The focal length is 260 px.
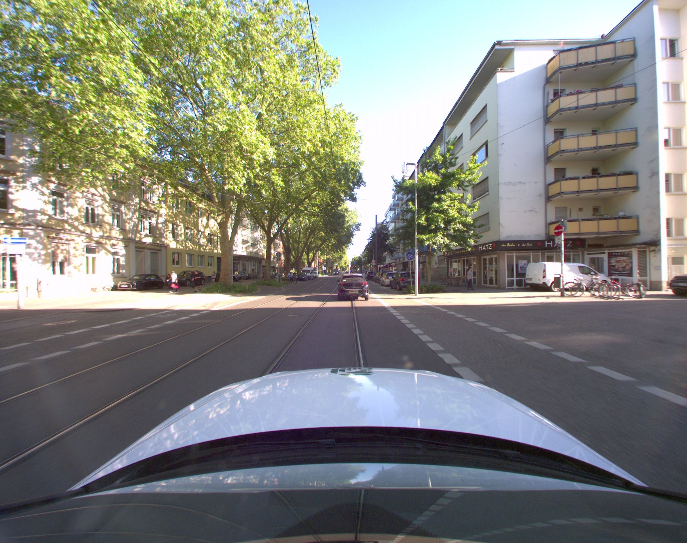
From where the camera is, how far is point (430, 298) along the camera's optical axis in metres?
14.7

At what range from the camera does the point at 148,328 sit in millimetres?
7690

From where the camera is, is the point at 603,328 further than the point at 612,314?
No

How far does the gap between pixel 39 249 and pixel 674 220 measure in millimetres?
41203

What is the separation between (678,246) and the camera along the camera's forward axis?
51.3 feet

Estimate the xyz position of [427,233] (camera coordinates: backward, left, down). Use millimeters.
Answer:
(-17367, -5337, -2451)

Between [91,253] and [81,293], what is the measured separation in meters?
6.24

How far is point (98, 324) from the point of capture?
8812 mm

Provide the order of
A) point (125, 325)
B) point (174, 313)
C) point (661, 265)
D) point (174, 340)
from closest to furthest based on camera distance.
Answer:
1. point (174, 340)
2. point (125, 325)
3. point (174, 313)
4. point (661, 265)

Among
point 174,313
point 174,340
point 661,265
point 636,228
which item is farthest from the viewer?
point 636,228

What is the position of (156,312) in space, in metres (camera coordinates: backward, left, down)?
(-11.21, 8.35, 1.81)

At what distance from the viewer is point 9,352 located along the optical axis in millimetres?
5669

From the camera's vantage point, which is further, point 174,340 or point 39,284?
point 39,284

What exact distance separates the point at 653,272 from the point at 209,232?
152 ft

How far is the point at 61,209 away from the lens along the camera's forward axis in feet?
63.3

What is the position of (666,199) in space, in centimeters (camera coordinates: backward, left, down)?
(-1561, -1932, -424)

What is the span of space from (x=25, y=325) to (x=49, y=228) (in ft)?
46.8

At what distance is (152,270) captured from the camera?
27975 millimetres

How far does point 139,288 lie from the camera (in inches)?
898

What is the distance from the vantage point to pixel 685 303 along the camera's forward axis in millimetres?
9927

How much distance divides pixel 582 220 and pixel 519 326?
51.2 feet

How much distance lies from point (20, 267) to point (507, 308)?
28.8m
